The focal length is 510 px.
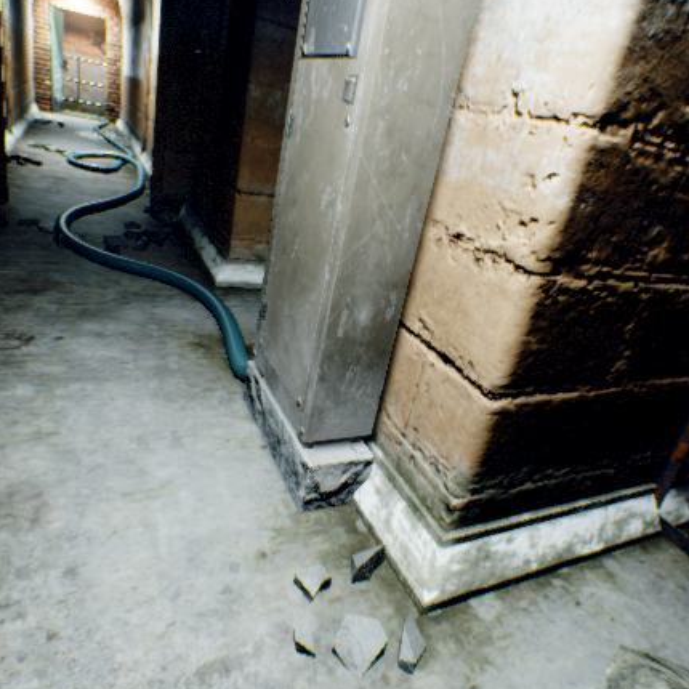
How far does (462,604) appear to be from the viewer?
1.46 m

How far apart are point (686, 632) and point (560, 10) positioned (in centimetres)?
171

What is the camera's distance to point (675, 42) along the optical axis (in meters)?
1.02

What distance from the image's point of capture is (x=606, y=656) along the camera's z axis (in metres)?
1.39

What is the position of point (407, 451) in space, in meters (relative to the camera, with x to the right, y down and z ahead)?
(0.20, 0.33, 1.61)

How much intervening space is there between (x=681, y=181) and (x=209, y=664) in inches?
62.6

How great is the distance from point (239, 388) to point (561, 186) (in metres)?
1.61

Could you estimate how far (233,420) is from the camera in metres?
2.05

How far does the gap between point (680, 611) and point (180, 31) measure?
4.84 meters

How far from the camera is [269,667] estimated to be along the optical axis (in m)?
1.20

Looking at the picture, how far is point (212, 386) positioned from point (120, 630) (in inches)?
44.6

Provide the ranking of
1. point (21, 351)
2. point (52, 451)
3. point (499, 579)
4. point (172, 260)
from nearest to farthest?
point (499, 579) < point (52, 451) < point (21, 351) < point (172, 260)

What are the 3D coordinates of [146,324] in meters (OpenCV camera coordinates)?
(-1.02, -0.11, 2.68)

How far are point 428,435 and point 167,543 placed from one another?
79 cm

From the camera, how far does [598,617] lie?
1.50 meters

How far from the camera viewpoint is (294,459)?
5.58 feet

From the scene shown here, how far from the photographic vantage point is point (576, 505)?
1679mm

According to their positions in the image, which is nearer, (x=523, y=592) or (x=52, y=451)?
(x=523, y=592)

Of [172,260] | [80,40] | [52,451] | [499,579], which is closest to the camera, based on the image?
[499,579]

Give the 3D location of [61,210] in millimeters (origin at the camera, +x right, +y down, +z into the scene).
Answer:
(-2374, -1134, 4332)

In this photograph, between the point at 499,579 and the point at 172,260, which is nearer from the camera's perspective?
the point at 499,579

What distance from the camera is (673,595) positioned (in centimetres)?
164

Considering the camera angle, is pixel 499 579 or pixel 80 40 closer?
pixel 499 579
